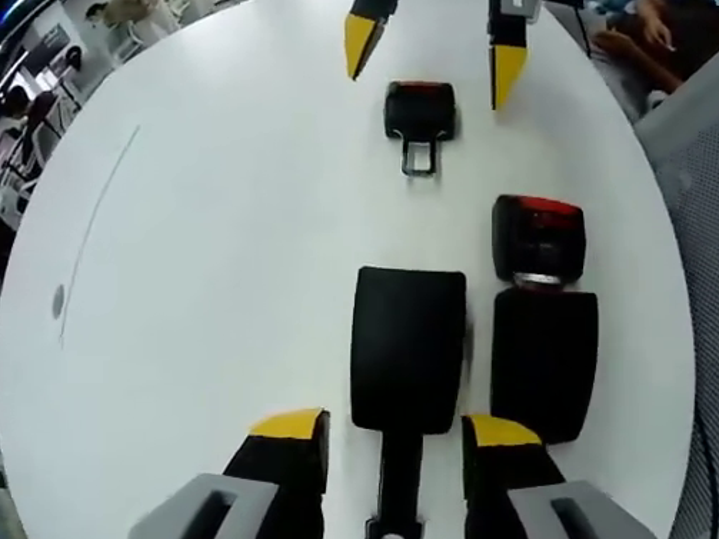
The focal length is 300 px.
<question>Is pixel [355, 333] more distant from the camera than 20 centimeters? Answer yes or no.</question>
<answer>No</answer>
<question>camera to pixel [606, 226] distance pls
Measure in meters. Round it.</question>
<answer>0.15 meters</answer>
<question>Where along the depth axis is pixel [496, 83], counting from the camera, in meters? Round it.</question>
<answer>0.16 meters</answer>
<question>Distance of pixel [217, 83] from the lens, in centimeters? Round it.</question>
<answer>27 centimeters</answer>
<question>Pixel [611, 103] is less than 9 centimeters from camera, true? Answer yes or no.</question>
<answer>No</answer>
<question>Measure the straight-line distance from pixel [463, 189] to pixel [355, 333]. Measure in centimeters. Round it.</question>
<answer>11 centimeters</answer>
